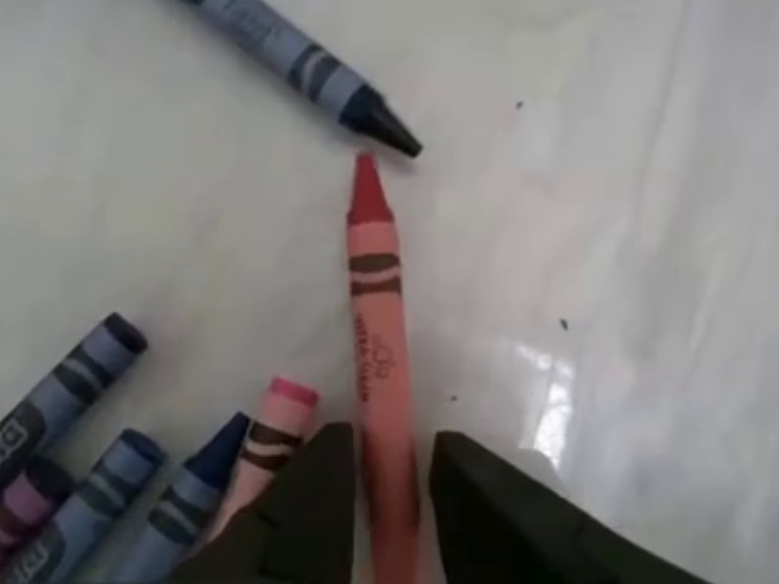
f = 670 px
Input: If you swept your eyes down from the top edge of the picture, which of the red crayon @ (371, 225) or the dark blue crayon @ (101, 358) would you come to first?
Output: the red crayon
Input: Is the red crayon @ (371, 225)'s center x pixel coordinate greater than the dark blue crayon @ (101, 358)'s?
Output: yes
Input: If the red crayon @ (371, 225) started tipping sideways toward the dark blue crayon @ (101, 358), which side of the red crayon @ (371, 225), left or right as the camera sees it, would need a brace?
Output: left
